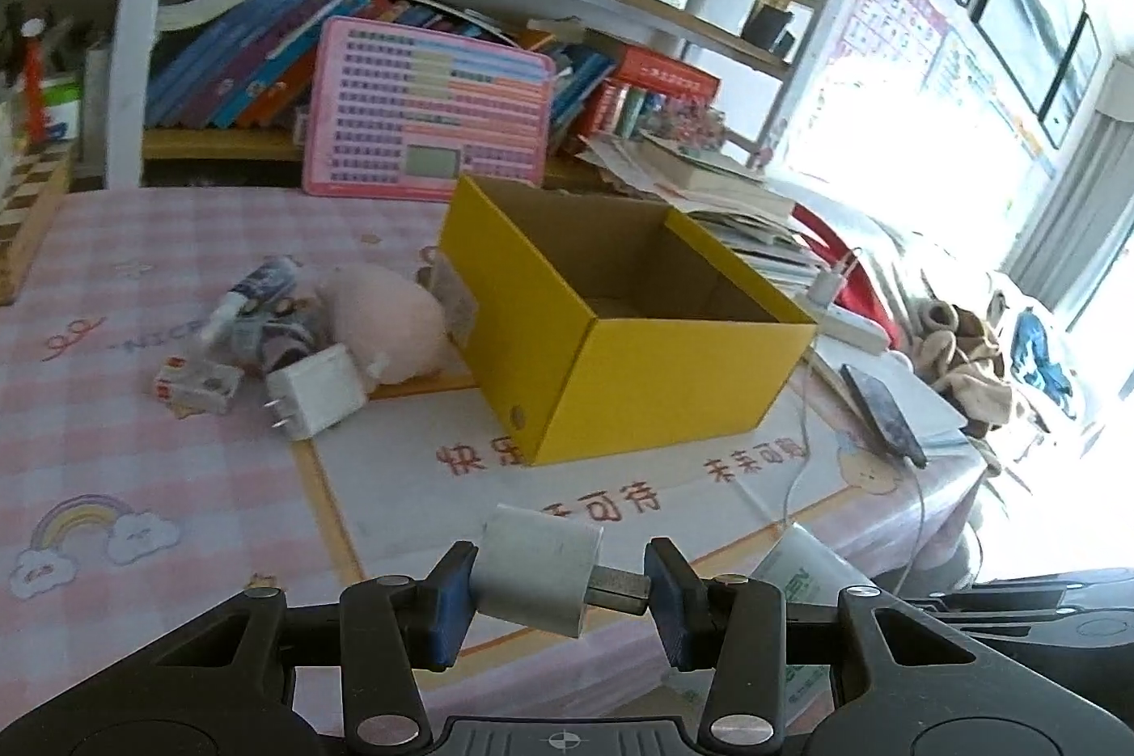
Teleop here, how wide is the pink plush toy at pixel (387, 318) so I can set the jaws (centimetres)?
roughly 7.3 cm

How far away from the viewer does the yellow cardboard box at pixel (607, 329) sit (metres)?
roughly 0.338 m

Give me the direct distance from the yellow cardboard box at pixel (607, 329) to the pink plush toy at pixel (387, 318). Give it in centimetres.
roughly 13.7 cm

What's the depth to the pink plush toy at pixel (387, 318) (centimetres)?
roughly 36.2 cm

